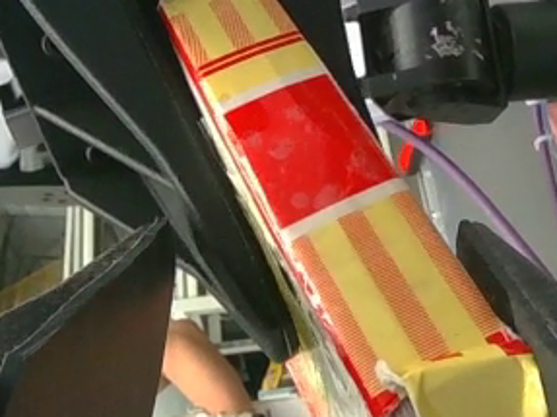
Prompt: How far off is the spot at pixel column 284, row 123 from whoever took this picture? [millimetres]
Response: Approximately 118 millimetres.

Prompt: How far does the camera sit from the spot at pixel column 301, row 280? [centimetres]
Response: Roughly 10.7 centimetres.

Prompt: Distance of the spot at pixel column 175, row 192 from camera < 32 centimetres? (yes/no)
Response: Yes.

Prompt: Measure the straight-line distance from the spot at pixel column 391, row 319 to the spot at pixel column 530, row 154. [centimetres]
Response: Approximately 52.8 centimetres.

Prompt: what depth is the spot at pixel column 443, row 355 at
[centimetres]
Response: I'd estimate 9.8 centimetres.

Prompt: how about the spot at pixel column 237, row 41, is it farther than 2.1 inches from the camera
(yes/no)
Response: Yes.

